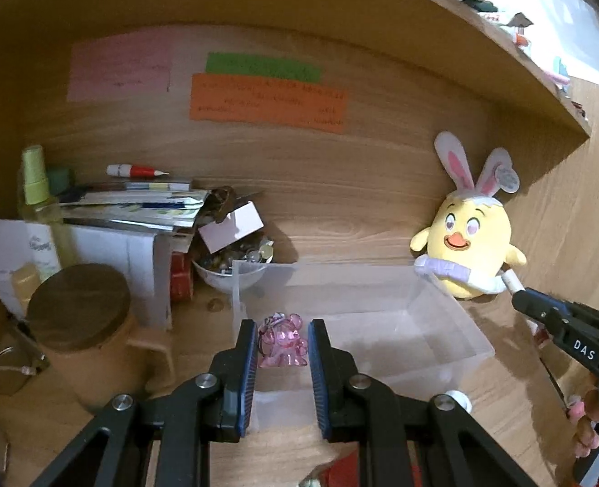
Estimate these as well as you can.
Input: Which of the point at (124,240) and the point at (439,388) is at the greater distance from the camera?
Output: point at (439,388)
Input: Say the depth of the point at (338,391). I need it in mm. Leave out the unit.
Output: 73
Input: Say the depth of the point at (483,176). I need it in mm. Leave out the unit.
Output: 409
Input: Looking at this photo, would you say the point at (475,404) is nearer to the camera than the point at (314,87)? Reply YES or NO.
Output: YES
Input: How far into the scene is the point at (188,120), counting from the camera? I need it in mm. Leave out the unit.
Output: 312
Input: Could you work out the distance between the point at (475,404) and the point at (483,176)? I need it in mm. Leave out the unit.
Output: 369
